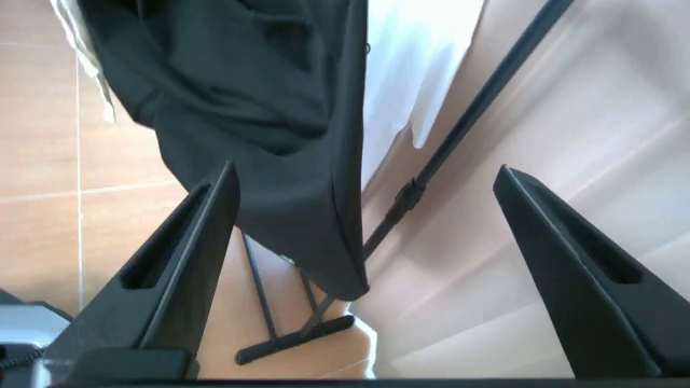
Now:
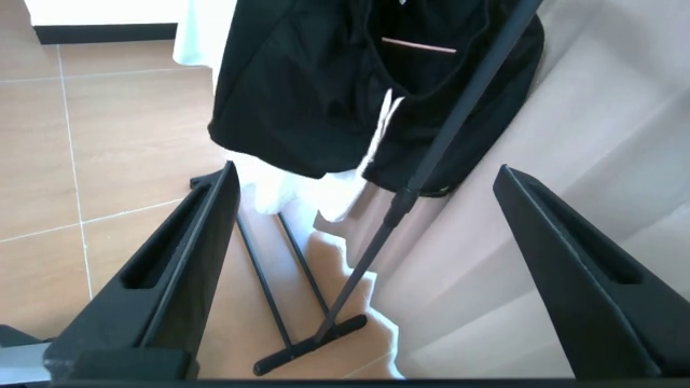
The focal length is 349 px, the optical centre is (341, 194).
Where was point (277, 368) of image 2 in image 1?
[259, 358]
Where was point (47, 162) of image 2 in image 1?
[52, 129]
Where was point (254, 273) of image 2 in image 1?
[247, 262]
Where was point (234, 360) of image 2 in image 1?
[217, 346]
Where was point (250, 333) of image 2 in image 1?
[236, 320]
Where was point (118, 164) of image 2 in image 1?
[122, 138]
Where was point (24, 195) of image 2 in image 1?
[24, 159]
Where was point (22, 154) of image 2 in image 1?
[27, 119]
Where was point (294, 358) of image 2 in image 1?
[278, 351]
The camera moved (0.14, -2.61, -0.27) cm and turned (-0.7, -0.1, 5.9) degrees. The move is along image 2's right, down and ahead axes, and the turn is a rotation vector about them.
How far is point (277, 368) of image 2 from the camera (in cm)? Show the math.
Same point in image 1: (259, 358)
Lens distortion: small
Corrected for the turn = (259, 358) rotated by (0.7, 0.1, -5.9) degrees = (277, 360)
Shift in y = 360 − 368 = -8 px, too small to triangulate
Estimated depth ≈ 110.3 cm
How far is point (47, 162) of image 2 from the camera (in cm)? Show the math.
Same point in image 1: (52, 129)
Lens distortion: small
Corrected for the turn = (52, 129) rotated by (0.7, 0.1, -5.9) degrees = (47, 155)
Shift in y = 155 − 162 = -7 px, too small to triangulate
Estimated depth ≈ 127.1 cm
